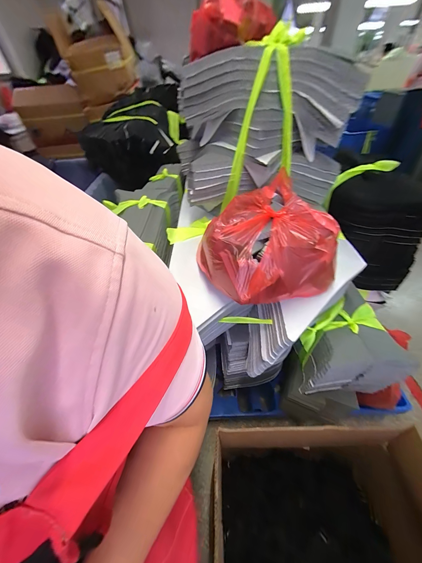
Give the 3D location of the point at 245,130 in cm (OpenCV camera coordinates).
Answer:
(8.6, -37.6, 55.1)

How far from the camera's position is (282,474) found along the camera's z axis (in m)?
0.761

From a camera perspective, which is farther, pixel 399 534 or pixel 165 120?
pixel 165 120

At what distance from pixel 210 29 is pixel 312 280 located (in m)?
0.597

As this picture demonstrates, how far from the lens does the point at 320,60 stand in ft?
1.505

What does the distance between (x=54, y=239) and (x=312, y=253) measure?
396mm

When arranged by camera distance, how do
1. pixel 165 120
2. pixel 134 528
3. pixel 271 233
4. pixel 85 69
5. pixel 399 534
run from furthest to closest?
pixel 85 69, pixel 165 120, pixel 399 534, pixel 271 233, pixel 134 528

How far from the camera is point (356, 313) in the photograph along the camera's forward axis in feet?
2.247

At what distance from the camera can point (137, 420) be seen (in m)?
0.161

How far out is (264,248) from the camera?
0.398 metres

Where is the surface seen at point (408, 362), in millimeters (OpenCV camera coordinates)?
(528, 216, 591)

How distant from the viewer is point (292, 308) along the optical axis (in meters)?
0.495

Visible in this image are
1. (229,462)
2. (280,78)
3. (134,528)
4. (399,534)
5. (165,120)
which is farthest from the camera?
(165,120)

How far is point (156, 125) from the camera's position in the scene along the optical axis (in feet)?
3.420

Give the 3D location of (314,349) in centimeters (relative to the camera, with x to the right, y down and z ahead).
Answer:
(32.6, 21.5, 69.6)

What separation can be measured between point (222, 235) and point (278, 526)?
0.863 metres

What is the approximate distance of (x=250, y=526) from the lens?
2.228 ft

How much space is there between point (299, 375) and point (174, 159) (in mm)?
1053

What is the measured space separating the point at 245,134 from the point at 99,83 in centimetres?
131.7

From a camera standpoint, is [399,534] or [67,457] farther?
[399,534]

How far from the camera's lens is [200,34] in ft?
1.697

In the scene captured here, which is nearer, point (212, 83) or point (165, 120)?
point (212, 83)

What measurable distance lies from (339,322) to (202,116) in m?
0.704
